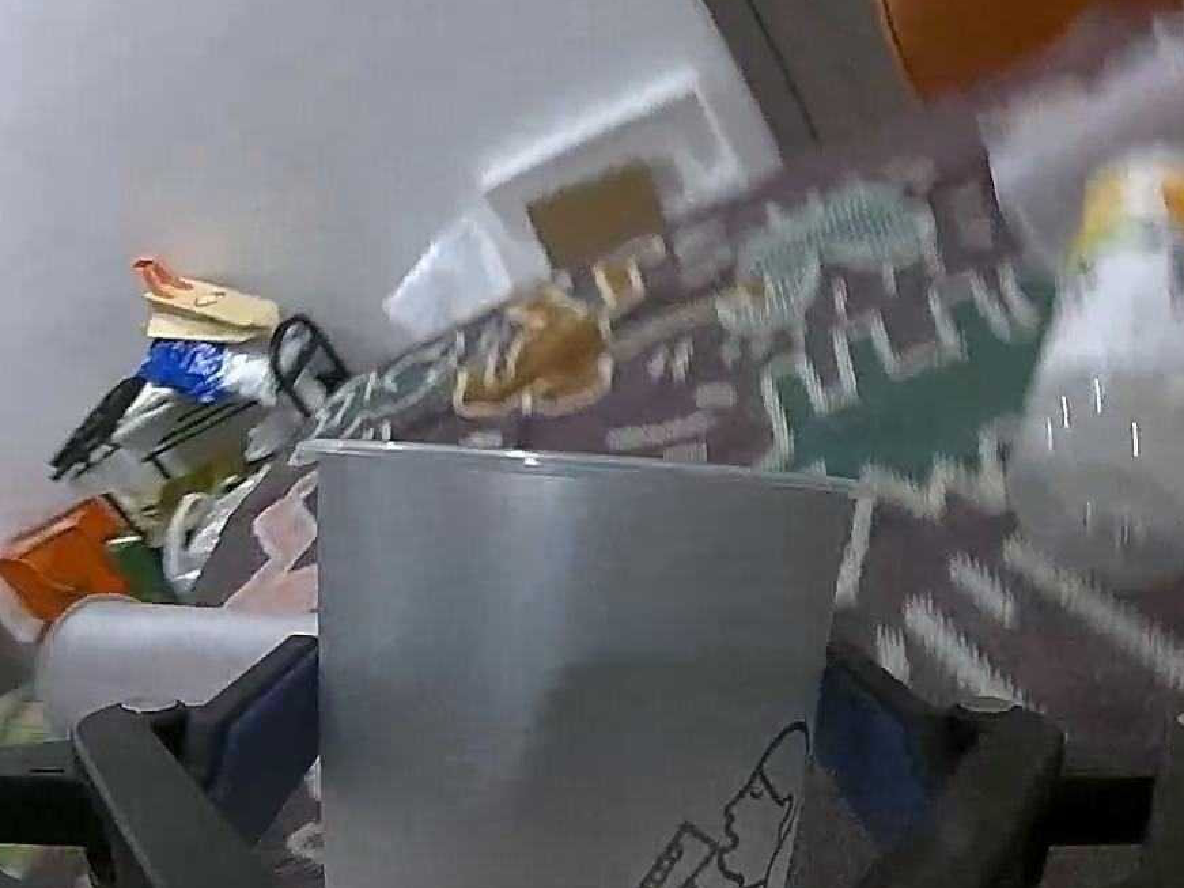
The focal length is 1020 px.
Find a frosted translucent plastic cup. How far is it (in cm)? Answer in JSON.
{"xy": [566, 686], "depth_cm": 11.7}
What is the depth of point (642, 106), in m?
1.783
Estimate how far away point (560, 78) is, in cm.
178.0
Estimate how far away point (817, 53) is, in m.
1.688
